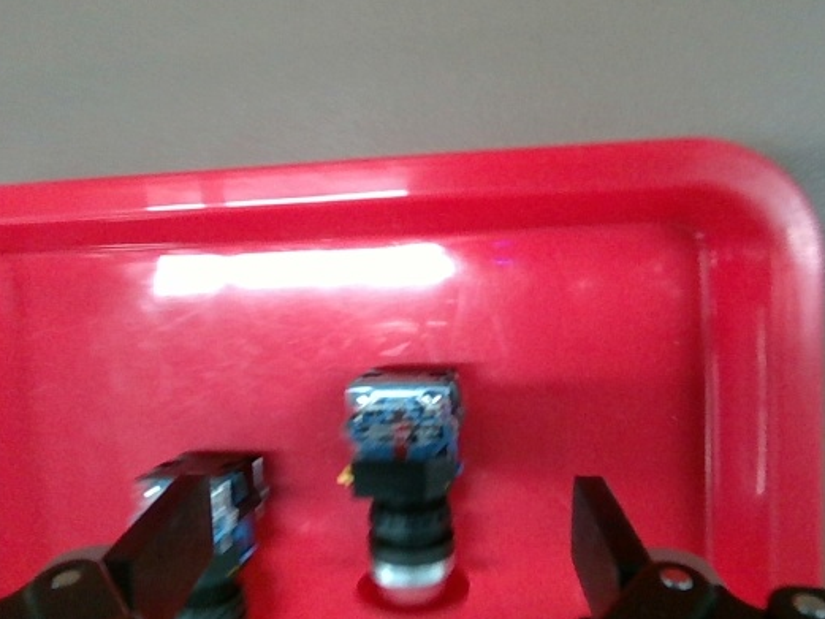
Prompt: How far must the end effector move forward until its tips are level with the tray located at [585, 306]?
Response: Approximately 5.0 cm

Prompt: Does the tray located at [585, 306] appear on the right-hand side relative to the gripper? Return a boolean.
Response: True

